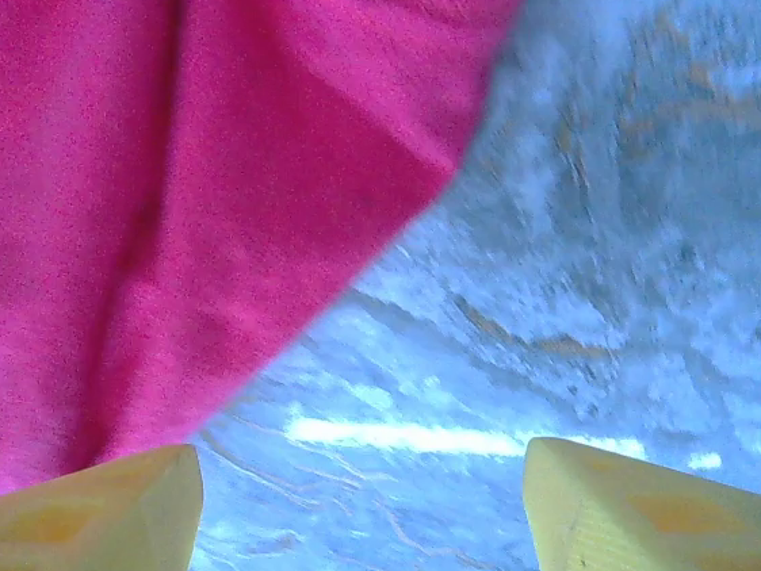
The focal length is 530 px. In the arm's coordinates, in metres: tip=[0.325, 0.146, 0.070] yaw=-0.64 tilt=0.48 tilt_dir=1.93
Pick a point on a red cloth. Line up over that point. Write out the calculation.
Red cloth: at (179, 137)
Going straight down, the gripper lands at: (441, 363)
Offset right in the picture ≈ -0.063 m
Offset up in the picture ≈ 0.060 m
Picture right, in the arm's axes = (cos(yaw), sin(yaw)) = (cos(-0.64), sin(-0.64)) = (0.802, -0.597)
Picture up, in the arm's axes = (-sin(yaw), cos(yaw)) = (0.597, 0.802)
Move = offset right * picture right + offset up * picture up = -0.063 * (0.802, -0.597) + 0.060 * (0.597, 0.802) = (-0.015, 0.086) m
Goal = tip + move = (0.325, 0.146) + (-0.015, 0.086) = (0.310, 0.232) m
Distance to move = sqrt((-0.015)^2 + 0.086^2) = 0.087 m
Lined up already (within 0.02 m)? 0.087 >= 0.02, so no
